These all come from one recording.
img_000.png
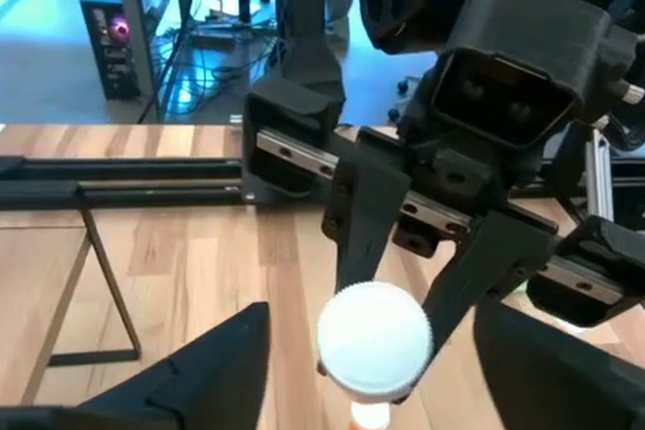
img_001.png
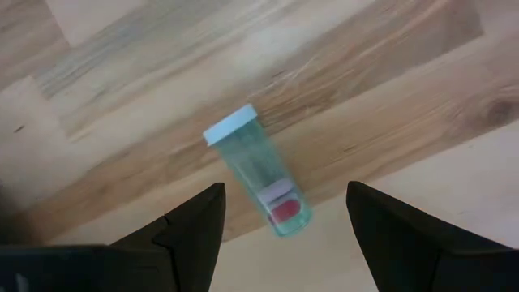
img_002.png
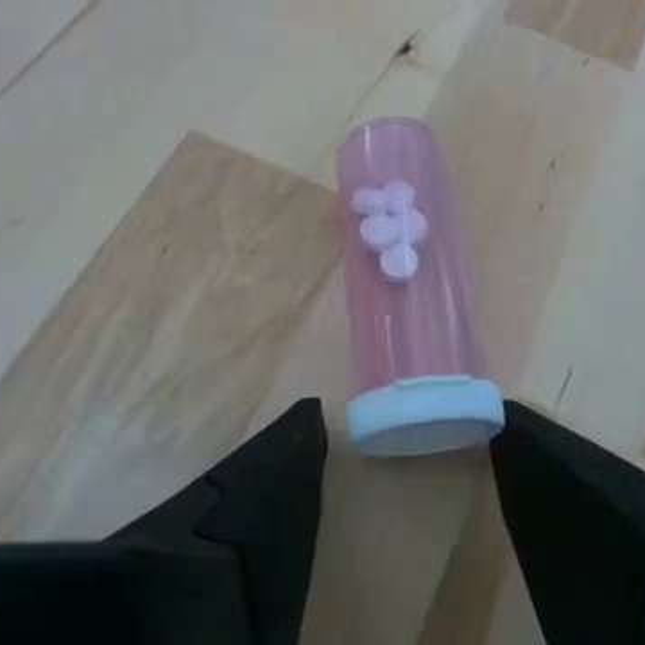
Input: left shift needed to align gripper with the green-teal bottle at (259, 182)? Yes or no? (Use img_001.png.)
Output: yes
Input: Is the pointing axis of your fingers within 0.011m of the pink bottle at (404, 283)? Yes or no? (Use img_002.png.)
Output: no
